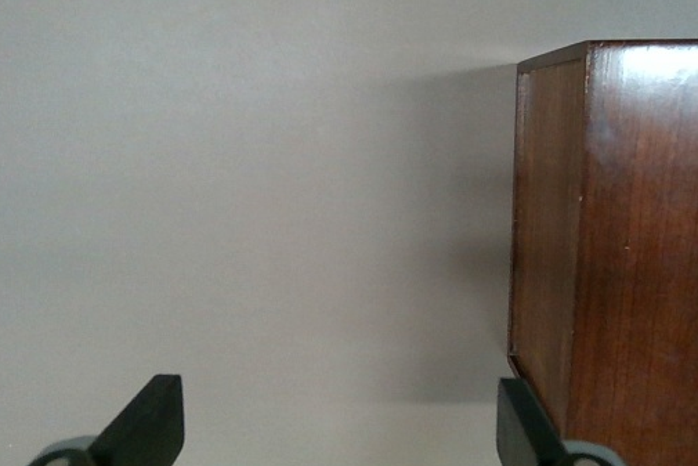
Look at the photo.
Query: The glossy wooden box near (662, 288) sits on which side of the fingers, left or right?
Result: Right
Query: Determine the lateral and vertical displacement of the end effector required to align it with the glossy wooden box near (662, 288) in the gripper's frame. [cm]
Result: 23.1 cm right, then 2.3 cm down
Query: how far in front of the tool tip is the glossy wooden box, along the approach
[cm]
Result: 24.1 cm
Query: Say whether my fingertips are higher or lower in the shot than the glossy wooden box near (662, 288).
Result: Lower
